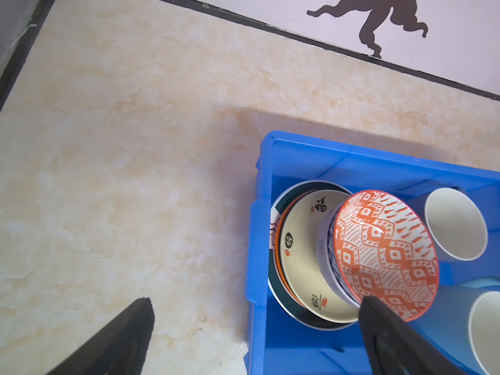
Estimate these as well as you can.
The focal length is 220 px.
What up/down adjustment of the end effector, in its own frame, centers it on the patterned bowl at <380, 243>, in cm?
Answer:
Down 7.4 cm.
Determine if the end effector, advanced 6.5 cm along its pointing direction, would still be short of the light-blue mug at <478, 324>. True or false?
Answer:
True.
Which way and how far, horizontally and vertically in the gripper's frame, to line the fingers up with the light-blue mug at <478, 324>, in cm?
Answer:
Right 27.5 cm / down 17.0 cm.
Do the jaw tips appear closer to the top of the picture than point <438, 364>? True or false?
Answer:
True.
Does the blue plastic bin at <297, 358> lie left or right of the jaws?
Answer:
Right.
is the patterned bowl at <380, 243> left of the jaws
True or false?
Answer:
False.
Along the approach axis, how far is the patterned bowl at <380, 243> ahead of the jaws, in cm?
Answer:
Around 13.0 cm.
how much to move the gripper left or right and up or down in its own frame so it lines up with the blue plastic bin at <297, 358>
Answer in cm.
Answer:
Right 5.3 cm / down 19.1 cm.
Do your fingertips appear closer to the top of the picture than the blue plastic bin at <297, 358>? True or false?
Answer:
True.
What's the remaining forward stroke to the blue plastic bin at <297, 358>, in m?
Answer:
Around 0.083 m.
